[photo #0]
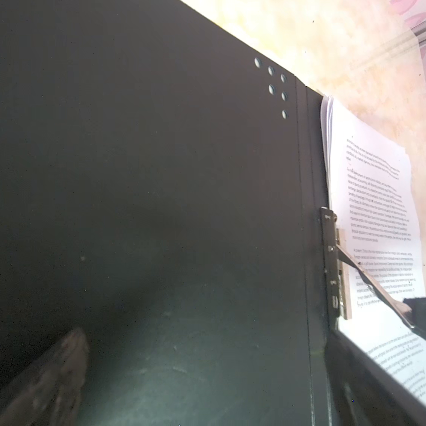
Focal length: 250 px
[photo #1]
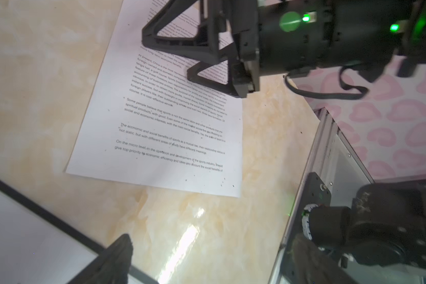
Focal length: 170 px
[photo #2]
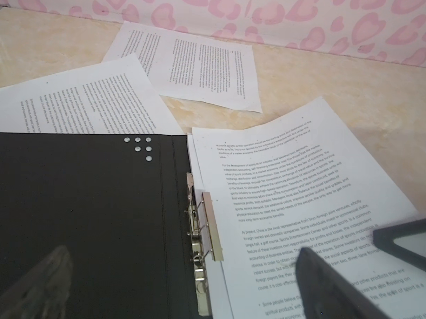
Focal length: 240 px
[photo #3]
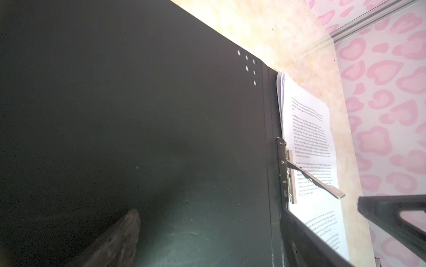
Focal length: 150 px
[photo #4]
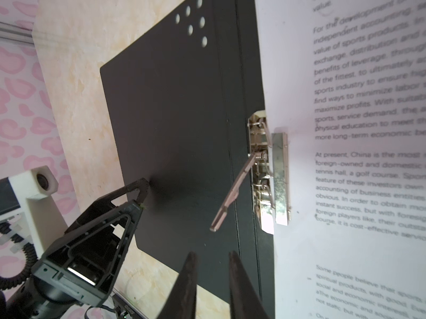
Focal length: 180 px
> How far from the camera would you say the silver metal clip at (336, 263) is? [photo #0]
21.0 centimetres
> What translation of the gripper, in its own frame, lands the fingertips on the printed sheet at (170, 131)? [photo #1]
5.1 centimetres left, 0.2 centimetres up, 15.1 centimetres forward
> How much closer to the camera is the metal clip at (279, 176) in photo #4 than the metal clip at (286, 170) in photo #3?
6.9 centimetres
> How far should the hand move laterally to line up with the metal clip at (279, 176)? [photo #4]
5.6 centimetres right
